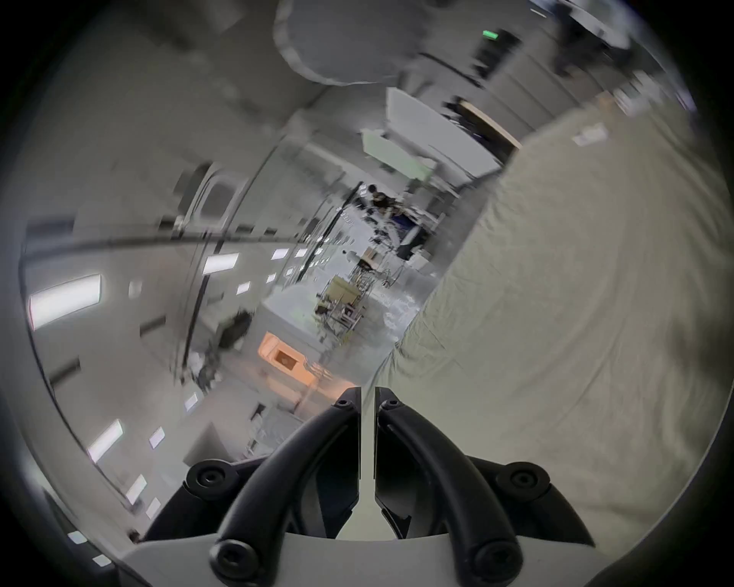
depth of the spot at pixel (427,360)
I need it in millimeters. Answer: 643 millimeters
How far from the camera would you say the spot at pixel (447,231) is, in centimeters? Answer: 240 centimeters
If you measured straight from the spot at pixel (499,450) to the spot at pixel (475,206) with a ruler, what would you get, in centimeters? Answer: 214 centimeters
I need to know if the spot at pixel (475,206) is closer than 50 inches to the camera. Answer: no
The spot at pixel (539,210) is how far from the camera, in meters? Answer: 0.39 meters
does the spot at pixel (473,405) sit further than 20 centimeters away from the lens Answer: yes
